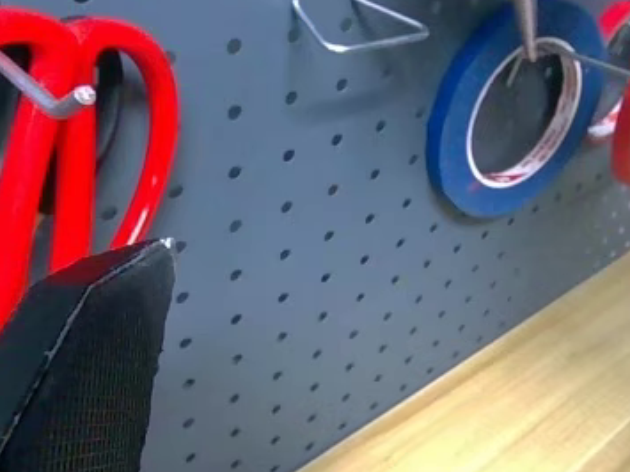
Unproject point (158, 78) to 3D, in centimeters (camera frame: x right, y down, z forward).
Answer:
(-4.4, -4.5, 19.9)

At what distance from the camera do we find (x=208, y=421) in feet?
1.073

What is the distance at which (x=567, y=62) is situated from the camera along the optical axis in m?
0.340

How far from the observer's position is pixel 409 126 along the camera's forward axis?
0.305 metres

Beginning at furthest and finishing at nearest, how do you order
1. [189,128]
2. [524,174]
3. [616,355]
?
[616,355]
[524,174]
[189,128]

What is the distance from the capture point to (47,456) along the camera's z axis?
67 millimetres

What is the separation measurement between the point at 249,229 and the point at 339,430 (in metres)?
0.177

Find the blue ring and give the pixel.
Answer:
(511, 109)

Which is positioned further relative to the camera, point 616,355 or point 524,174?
point 616,355

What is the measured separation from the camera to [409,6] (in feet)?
0.875

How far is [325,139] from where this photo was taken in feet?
0.910

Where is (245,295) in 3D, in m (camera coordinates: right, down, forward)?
(-0.029, 0.025, 0.297)

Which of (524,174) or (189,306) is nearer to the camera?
(189,306)

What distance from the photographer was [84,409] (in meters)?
0.074

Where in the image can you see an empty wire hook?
(346, 9)

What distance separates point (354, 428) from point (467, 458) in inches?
2.68

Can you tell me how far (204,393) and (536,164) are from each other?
21.2 cm

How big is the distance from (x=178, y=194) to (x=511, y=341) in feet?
1.028

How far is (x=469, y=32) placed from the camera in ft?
0.980
